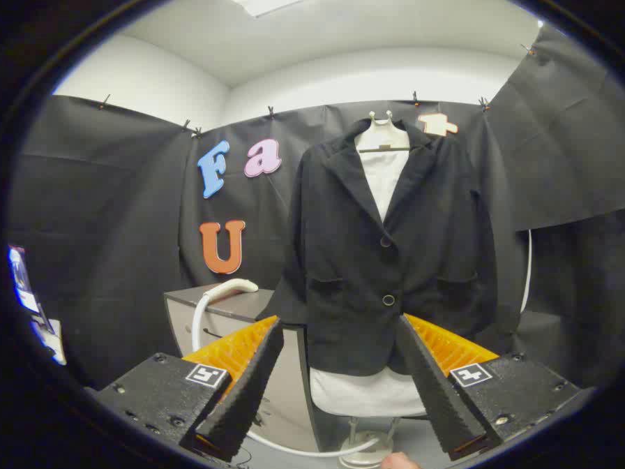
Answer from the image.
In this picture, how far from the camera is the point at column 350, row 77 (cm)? 107.0
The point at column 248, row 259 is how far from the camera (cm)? 104.1
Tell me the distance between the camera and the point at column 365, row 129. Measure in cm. 51.4
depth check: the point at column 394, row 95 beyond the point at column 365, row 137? yes
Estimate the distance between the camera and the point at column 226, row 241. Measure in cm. 108.2
